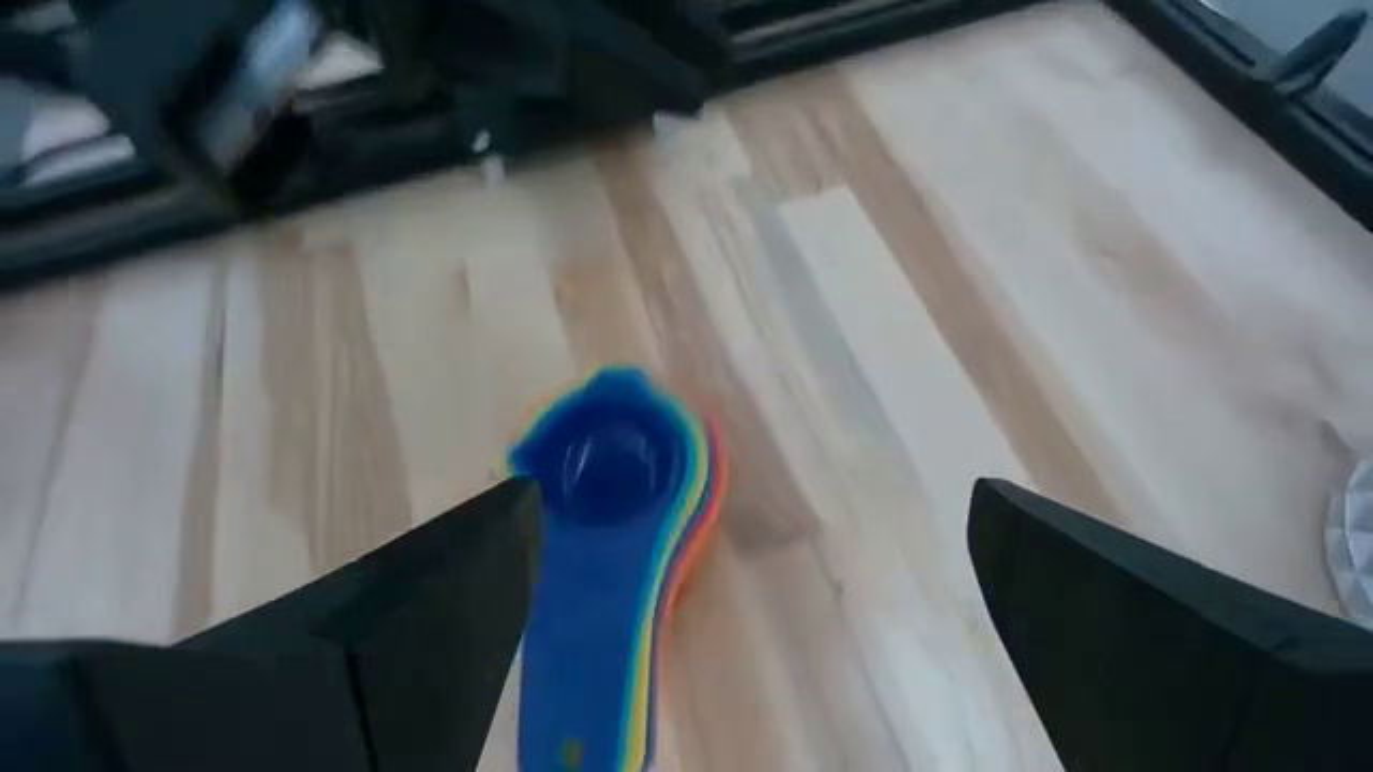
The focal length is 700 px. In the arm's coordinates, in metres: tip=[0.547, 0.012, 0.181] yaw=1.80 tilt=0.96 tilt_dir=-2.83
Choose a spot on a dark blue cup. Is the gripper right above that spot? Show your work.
Dark blue cup: at (612, 464)
Going straight down, the gripper lands at: (785, 715)
Offset right in the picture ≈ -0.053 m
Offset up in the picture ≈ 0.070 m
Picture right, in the arm's axes = (cos(yaw), sin(yaw)) = (cos(1.80), sin(1.80)) = (-0.227, 0.974)
Picture up, in the arm's axes = (-sin(yaw), cos(yaw)) = (-0.974, -0.227)
Move = offset right × picture right + offset up × picture up = -0.053 × (-0.227, 0.974) + 0.070 × (-0.974, -0.227) = (-0.056, -0.068) m
New position = tip + move = (0.547, 0.012) + (-0.056, -0.068) = (0.491, -0.056) m
Length of the move = √((-0.056)² + (-0.068)²) = 0.088 m
Lined up (within 0.02 m)? 0.088 ≥ 0.02, so no
